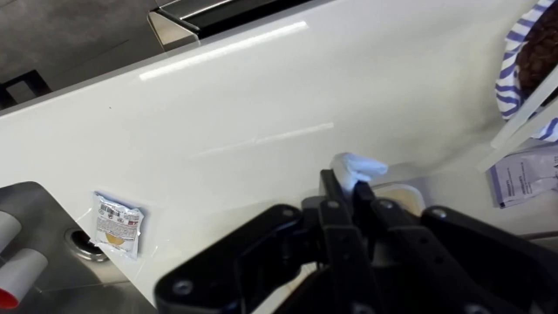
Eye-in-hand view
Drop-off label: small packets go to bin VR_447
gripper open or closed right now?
looks closed, or nearly so

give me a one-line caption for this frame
A black gripper works over a glossy white countertop with a sink at one side.

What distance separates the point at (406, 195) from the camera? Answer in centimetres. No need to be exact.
Close to 33 cm.

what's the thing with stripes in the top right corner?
blue and white striped bowl with dark brown contents

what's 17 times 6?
102

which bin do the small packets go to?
Small packets go to bin VR_447.

